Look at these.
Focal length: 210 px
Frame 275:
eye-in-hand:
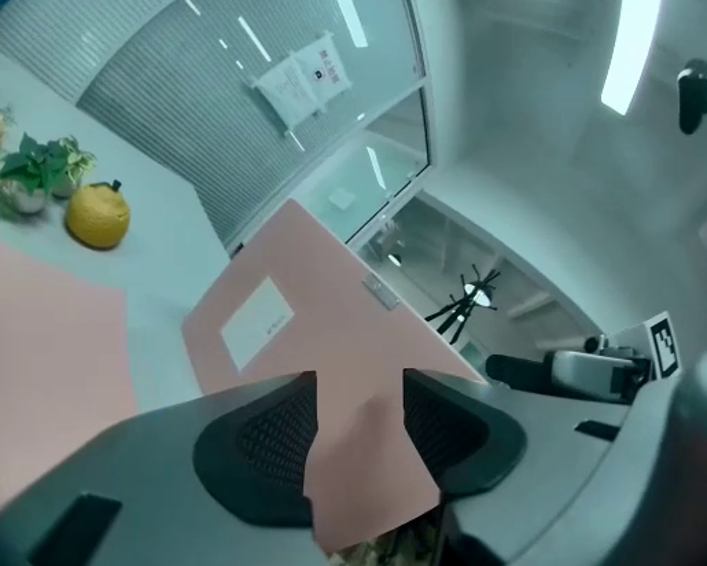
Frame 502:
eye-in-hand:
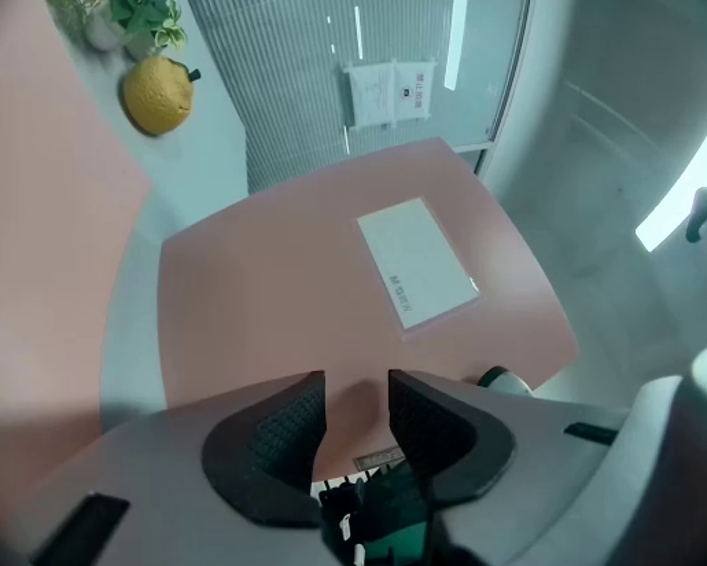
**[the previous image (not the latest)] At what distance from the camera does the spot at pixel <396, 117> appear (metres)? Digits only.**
1.69

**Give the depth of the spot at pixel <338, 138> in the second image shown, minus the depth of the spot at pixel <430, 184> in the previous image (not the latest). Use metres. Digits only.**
-1.08

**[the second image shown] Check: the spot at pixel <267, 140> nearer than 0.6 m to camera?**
no

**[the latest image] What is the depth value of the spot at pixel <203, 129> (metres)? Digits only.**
0.31

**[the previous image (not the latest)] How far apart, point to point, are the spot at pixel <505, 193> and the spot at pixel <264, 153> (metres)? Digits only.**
2.28

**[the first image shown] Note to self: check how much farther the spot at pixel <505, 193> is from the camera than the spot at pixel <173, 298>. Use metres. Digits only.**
1.52

